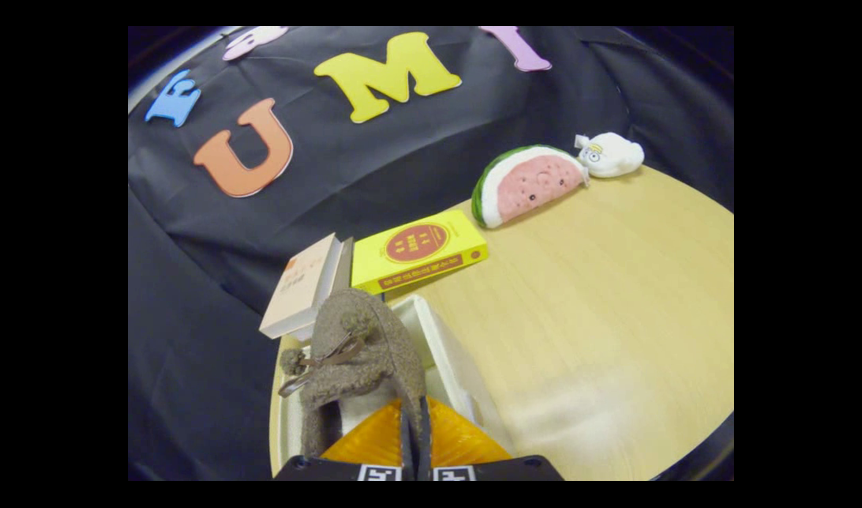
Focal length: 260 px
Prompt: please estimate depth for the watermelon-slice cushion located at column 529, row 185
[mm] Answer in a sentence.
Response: The camera is 461 millimetres from the watermelon-slice cushion located at column 529, row 185.

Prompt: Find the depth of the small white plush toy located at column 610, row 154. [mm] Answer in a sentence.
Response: It's 414 millimetres away.

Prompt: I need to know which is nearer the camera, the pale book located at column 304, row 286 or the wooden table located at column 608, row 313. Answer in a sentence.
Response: Pretty sure it's the wooden table.

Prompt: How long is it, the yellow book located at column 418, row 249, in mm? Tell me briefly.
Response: 270 millimetres end to end.

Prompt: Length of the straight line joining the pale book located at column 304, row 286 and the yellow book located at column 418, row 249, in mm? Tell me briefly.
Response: Around 248 millimetres, point to point.

